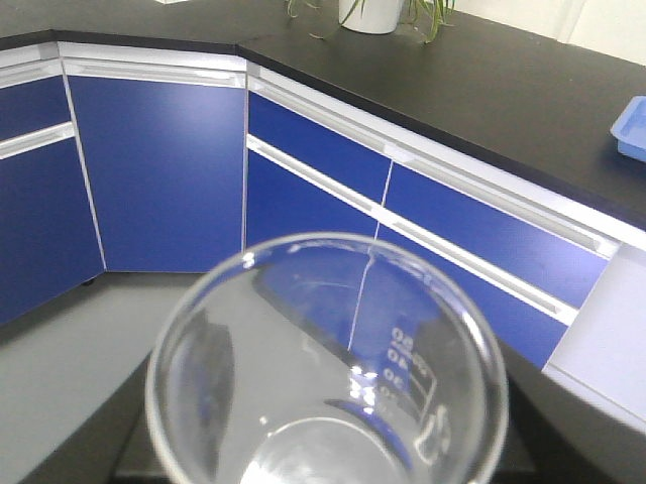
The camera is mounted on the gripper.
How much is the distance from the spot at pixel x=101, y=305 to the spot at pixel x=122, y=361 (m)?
0.22 m
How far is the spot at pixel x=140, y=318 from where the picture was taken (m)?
1.44 m
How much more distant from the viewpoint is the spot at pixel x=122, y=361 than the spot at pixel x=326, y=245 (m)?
1.20 m
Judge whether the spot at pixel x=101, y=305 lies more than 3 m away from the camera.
nope
